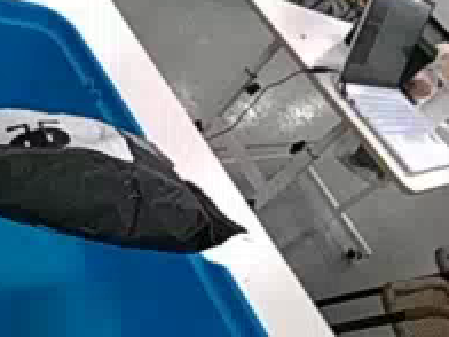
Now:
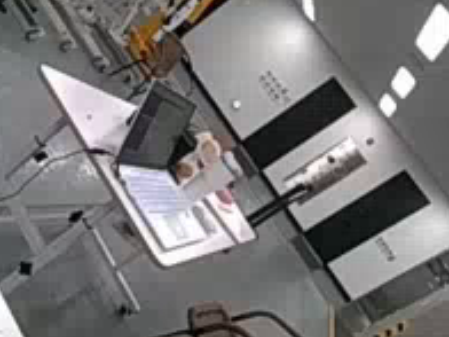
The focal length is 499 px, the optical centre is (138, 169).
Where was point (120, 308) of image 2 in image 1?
[348, 252]
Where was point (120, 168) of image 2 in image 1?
[346, 86]
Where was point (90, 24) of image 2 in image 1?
out of view
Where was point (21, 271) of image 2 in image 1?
hidden
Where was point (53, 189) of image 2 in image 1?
[266, 129]
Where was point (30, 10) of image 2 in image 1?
out of view
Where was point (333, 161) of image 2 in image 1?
out of view
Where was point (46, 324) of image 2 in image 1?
hidden
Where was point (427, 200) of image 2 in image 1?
out of view
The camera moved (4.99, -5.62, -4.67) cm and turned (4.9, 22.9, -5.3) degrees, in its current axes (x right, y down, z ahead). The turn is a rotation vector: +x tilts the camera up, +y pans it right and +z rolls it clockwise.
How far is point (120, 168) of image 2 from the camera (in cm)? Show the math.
Match in image 1: (346, 86)
Lens distortion: small
Without the rotation = (346, 86) rotated by (-4.9, -22.9, 5.3) degrees = (139, 144)
Parallax in y = 144 − 168 = -24 px
Pixels from centre = 144 − 169 = -25 px
Depth = (focal length × move down − pixels from centre × move ahead) / parallax = (499 × (-5.62) − (-25) × (-4.67)) / (-24) = (-2804.38 − 116.75) / (-24) = -2921.13 / (-24) = 121.7 cm
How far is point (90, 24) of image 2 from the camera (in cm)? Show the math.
Match in image 1: out of view, so can't triangulate
Estimated depth ≈ 525.5 cm
